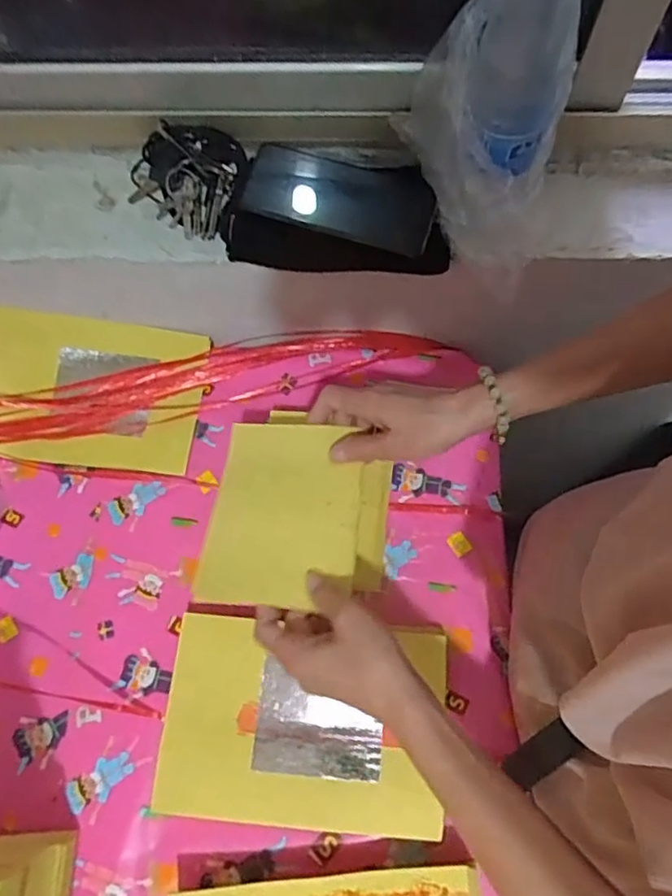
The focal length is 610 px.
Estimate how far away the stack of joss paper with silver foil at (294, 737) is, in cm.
52.6
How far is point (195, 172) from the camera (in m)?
0.529
